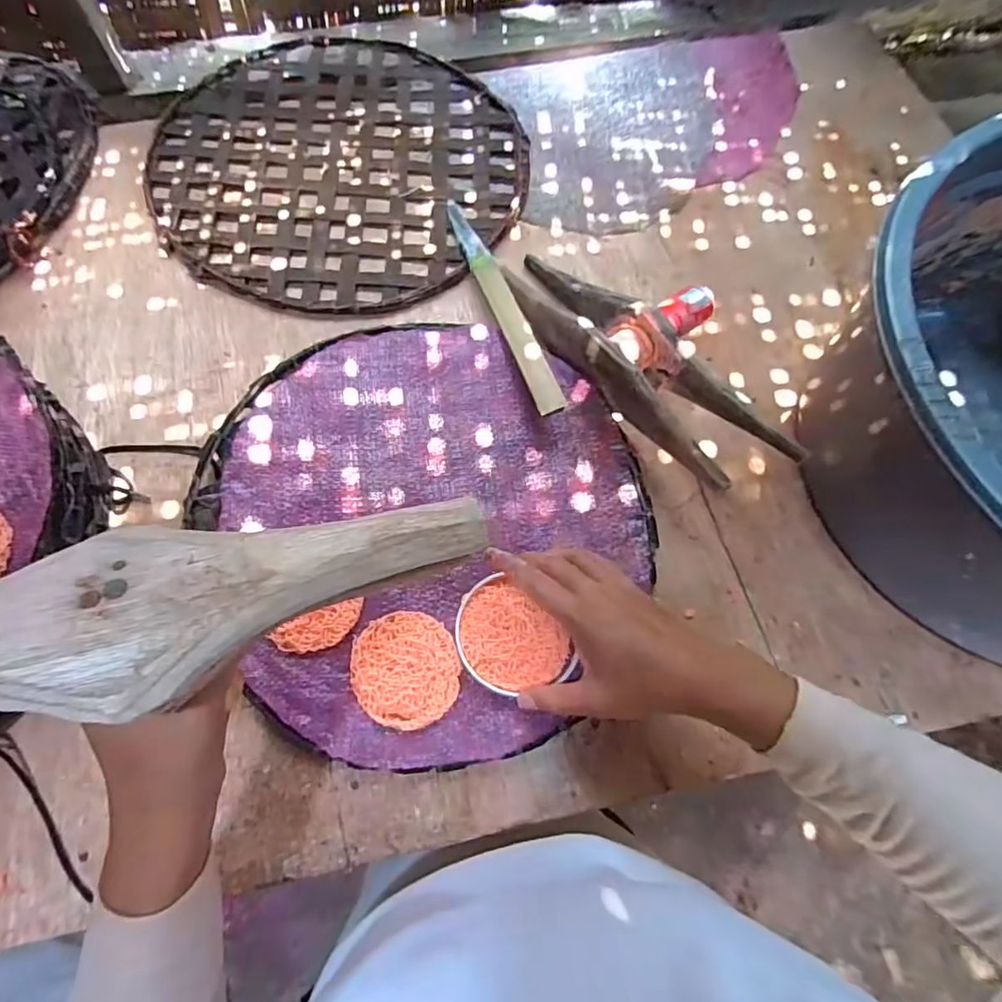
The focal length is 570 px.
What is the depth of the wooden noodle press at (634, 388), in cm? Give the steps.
Opposite edges: (507, 277), (729, 479)
Actual size: about 25.4 cm
Apparent size = sqrt((729 - 507)^2 + (479 - 277)^2) = 300 px
Distance from the camera = focal length * actual size / apparent size = 570 * 25.4 / 300 = 48.3 cm
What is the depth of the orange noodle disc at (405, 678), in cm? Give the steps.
Opposite edges: (404, 610), (404, 731)
Actual size: about 8.6 cm
Apparent size = 731 - 610 = 121 px
Distance from the camera = focal length * actual size / apparent size = 570 * 8.6 / 121 = 40.5 cm
